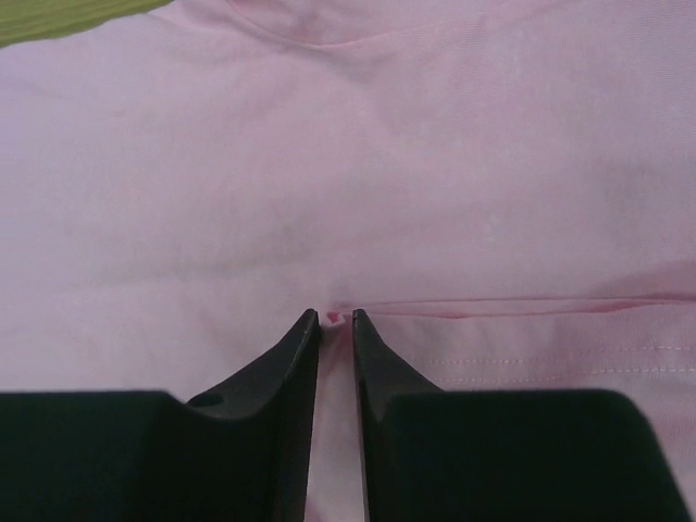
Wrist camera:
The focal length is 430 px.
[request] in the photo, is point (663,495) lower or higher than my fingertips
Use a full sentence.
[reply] Point (663,495) is lower in the photo.
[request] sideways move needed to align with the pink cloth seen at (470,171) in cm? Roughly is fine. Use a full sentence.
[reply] To line the gripper up with the pink cloth, it needs to move 5 cm right.
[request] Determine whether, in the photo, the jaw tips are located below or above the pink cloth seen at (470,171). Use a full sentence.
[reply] In the photo, the jaw tips are below the pink cloth seen at (470,171).
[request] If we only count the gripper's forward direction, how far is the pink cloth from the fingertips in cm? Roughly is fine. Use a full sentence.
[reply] The approach depth from the fingertips to the pink cloth is about 4 cm.
